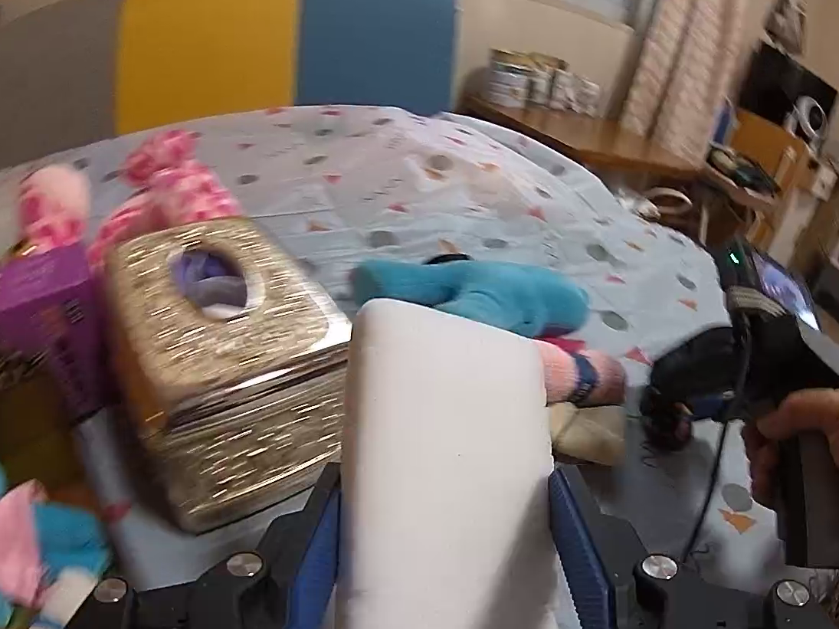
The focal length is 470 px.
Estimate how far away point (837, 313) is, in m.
2.02
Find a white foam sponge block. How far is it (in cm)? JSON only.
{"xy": [447, 557], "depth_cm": 10.1}
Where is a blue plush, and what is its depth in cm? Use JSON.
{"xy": [532, 301], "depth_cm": 36.7}
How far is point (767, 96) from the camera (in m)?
1.75
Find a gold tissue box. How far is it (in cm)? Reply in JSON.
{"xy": [234, 404], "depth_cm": 19.0}
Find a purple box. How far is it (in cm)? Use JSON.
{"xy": [47, 318], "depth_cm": 20.9}
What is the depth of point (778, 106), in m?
1.76
